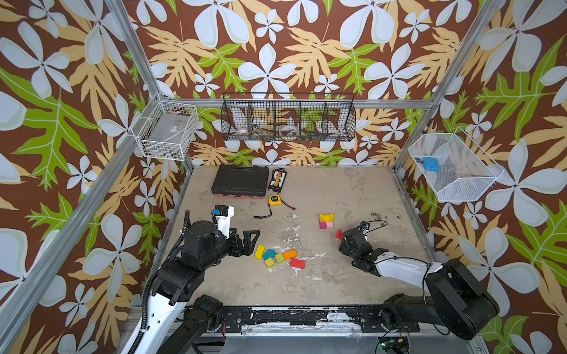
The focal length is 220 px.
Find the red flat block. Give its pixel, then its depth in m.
(293, 263), 0.888 m
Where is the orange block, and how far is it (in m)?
(292, 253), 0.906 m
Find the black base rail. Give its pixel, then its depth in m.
(361, 319), 0.753 m
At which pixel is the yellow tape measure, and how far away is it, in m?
(275, 200), 1.055 m
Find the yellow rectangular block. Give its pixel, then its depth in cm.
(260, 251), 90.6 cm
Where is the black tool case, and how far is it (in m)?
(238, 183), 1.101 m
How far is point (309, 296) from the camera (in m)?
0.81
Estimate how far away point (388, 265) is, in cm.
59.6
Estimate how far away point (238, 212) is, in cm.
104.2
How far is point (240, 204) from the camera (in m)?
1.07
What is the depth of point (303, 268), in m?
0.88
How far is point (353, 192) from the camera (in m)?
1.12
